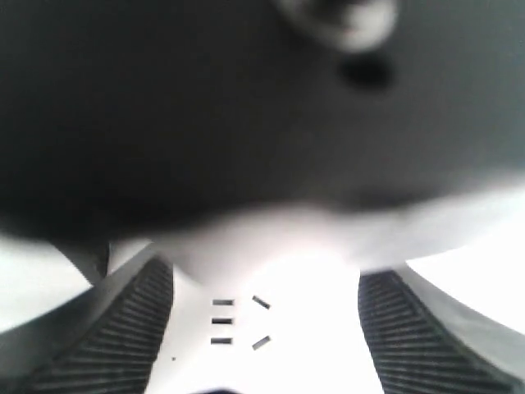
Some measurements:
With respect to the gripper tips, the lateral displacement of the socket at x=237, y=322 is 1.0 centimetres left.
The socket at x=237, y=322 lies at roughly 14.8 centimetres from the camera.
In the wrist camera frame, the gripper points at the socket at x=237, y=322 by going down.
